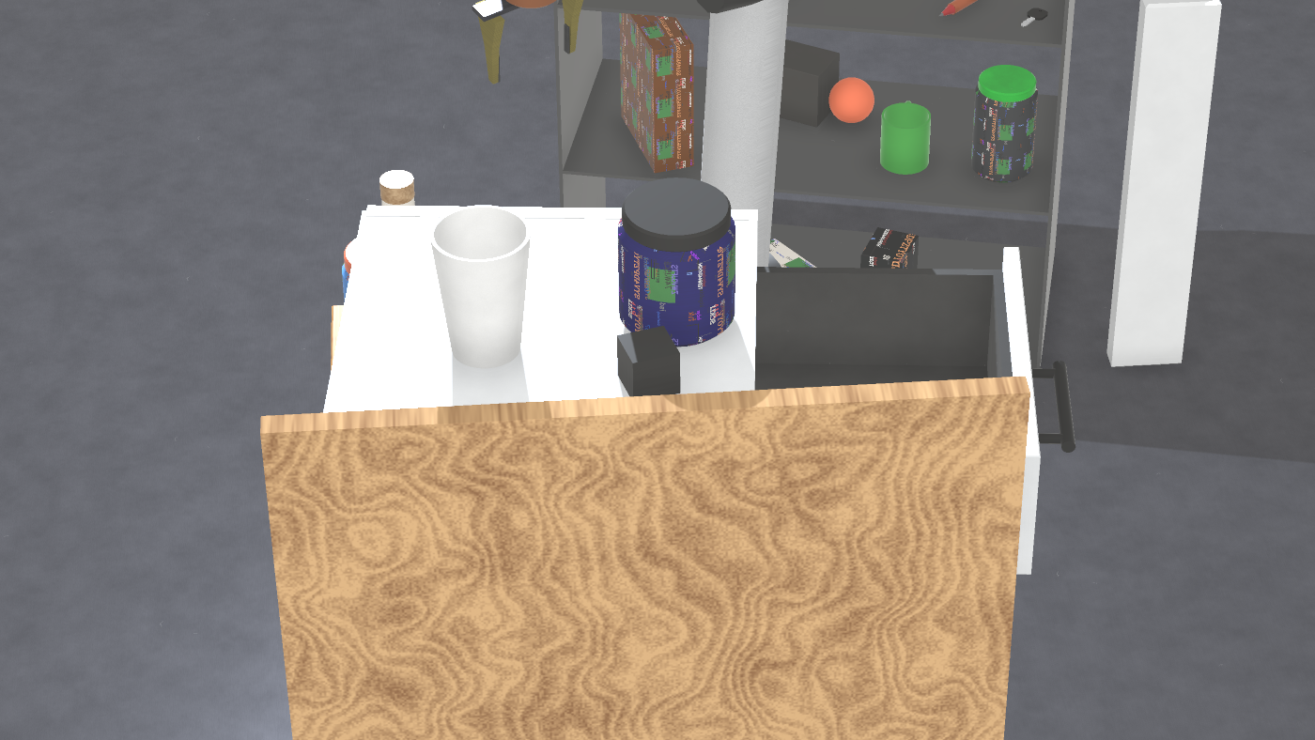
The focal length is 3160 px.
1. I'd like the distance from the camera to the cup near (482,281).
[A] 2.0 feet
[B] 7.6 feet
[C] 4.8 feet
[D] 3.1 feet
[B] 7.6 feet
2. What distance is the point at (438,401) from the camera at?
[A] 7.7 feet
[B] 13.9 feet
[A] 7.7 feet
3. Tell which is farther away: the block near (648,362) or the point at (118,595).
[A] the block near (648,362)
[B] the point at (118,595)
[B] the point at (118,595)
